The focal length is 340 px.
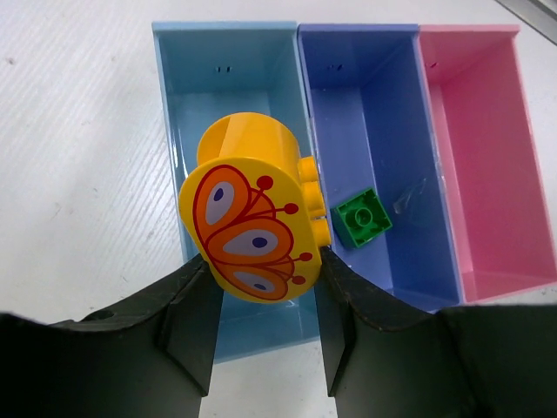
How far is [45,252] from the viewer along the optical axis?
20.9 centimetres

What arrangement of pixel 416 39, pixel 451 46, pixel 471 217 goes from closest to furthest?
1. pixel 416 39
2. pixel 451 46
3. pixel 471 217

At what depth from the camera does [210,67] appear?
20.2 centimetres

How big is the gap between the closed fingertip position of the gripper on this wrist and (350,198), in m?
0.101

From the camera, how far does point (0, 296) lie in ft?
0.663

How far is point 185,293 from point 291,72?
144mm

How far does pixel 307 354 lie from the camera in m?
0.243

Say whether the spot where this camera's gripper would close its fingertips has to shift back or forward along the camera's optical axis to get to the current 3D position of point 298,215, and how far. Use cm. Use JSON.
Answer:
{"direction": "back", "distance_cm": 4.5}

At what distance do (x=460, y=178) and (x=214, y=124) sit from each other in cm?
23.3

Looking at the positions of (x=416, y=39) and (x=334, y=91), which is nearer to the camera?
(x=416, y=39)

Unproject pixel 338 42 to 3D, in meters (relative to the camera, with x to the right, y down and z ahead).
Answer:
(0.033, -0.099, 0.195)

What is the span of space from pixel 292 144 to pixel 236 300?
143 mm

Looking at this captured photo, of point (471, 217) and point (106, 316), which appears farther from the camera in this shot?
point (471, 217)

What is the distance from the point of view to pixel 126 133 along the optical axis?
0.226 metres

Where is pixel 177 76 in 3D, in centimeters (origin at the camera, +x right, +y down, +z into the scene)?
(-6.3, -8.4, 20.6)

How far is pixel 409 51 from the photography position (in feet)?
0.668

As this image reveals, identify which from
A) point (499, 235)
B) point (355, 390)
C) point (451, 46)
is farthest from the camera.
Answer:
point (499, 235)

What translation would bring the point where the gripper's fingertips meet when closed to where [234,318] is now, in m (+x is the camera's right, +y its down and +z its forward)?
(-0.025, 0.054, 0.079)

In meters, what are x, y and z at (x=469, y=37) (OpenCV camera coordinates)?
(0.118, -0.111, 0.211)

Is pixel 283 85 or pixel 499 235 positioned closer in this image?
pixel 283 85

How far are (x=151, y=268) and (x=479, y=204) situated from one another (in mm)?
244

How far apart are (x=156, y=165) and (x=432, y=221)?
0.594ft

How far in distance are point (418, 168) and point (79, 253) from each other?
22.0cm

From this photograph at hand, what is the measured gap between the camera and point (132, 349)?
0.199ft

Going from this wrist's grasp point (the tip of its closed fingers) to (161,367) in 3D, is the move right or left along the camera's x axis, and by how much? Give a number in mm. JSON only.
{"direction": "left", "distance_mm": 21}

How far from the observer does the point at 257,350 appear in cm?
16.3

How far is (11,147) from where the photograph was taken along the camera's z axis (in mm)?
209
